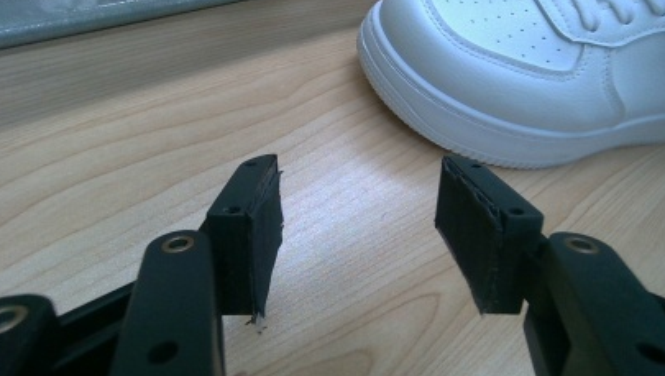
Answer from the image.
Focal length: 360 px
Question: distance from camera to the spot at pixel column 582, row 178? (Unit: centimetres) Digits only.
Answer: 21.1

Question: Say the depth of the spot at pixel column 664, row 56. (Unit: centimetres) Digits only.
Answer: 17.8

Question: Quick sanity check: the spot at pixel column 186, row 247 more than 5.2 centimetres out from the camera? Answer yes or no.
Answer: Yes.

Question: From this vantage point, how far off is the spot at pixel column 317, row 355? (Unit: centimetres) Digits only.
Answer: 13.2

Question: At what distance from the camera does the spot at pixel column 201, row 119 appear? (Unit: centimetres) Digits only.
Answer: 17.0

